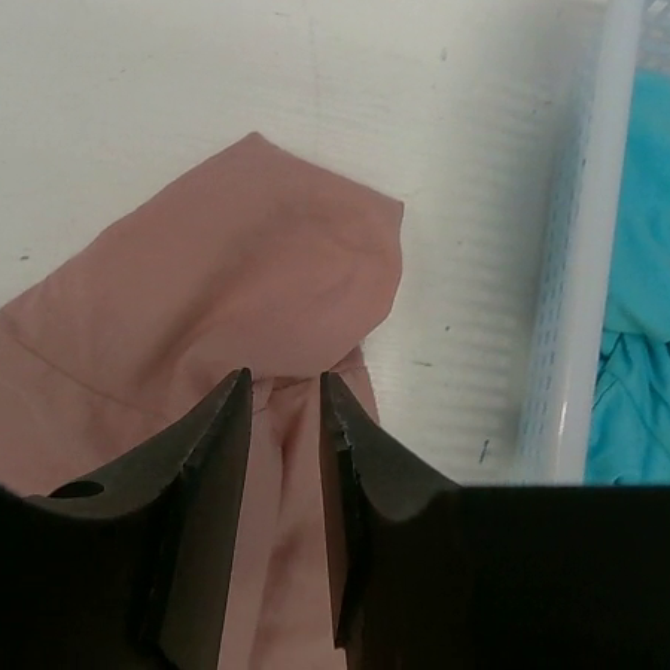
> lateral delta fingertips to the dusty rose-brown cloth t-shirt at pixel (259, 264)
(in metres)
Roughly 0.02 m left.
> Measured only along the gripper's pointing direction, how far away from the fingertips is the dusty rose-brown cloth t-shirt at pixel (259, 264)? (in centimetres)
11 cm or so.
